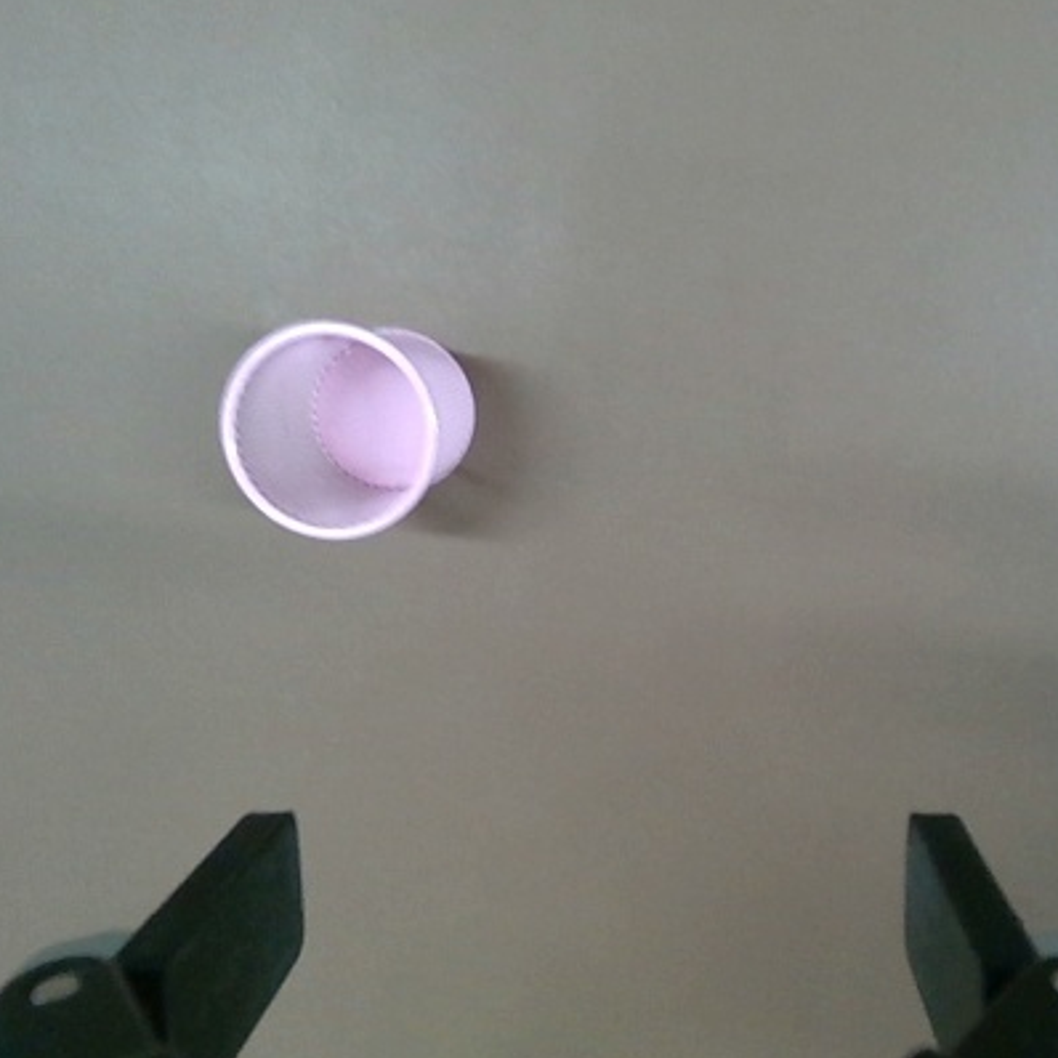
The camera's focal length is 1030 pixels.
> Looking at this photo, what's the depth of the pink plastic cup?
51.6 centimetres
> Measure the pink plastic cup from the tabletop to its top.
9.8 centimetres
